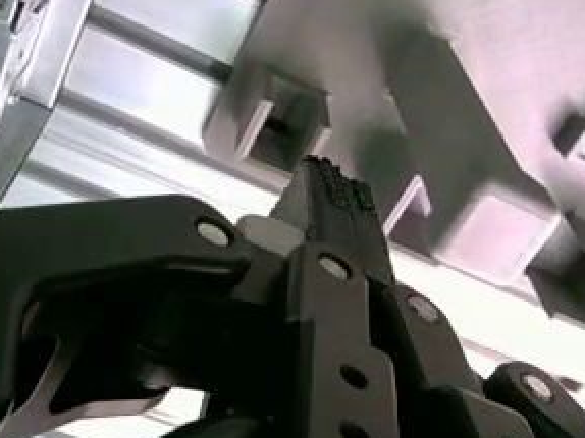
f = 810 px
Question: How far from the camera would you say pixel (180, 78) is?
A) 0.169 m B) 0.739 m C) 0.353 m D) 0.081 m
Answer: C) 0.353 m

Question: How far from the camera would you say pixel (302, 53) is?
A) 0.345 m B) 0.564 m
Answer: A) 0.345 m

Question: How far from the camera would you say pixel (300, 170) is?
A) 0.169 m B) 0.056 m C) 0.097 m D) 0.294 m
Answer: A) 0.169 m

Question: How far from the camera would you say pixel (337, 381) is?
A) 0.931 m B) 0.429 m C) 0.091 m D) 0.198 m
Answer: C) 0.091 m

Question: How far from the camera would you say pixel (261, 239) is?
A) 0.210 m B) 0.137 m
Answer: B) 0.137 m

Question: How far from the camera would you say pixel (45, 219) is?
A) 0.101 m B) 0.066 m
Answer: A) 0.101 m

